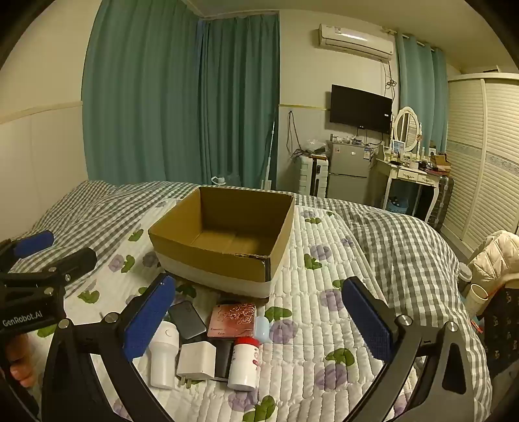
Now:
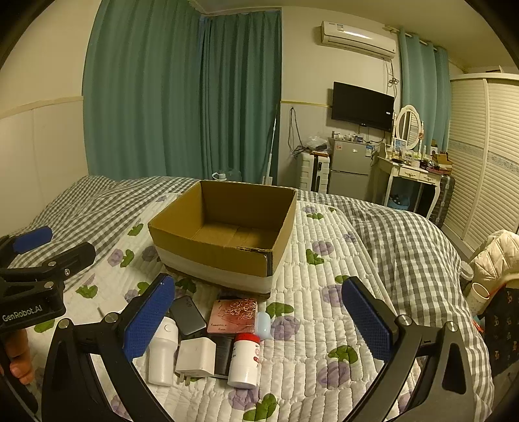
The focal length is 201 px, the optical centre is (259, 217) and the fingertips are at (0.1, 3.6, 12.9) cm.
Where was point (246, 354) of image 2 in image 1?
[246, 357]
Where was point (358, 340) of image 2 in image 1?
[355, 343]
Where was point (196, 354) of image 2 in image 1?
[196, 358]
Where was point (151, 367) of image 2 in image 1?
[152, 371]
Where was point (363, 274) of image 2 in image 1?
[360, 278]
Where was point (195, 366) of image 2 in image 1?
[195, 369]
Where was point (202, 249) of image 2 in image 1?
[201, 254]
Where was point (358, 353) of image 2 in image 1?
[354, 356]
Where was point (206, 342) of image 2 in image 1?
[206, 346]
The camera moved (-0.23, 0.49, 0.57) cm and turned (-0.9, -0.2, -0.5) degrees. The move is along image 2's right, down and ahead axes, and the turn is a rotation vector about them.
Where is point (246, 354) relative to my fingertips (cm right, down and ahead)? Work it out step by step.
In image 1: (246, 357)
Lens distortion: too large to triangulate
Depth by eye ≈ 20.5 cm
Right of the camera ≈ -1.5 cm
Down from the camera ≈ 16.8 cm
Offset = (right, down, depth) - fingertips = (-1.5, 16.8, 20.5) - (0.1, 3.6, 12.9) = (-1.6, 13.2, 7.6) cm
Would closing now pinch that exact spot? no
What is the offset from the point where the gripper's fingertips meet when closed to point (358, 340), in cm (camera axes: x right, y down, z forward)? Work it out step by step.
In image 1: (355, 343)
Lens distortion: too large to triangulate
Depth by eye ≈ 21.3 cm
Right of the camera ≈ 13.6 cm
Down from the camera ≈ 16.7 cm
Offset = (right, down, depth) - fingertips = (13.6, 16.7, 21.3) - (0.1, 3.6, 12.9) = (13.5, 13.1, 8.4) cm
Would closing now pinch that exact spot? no
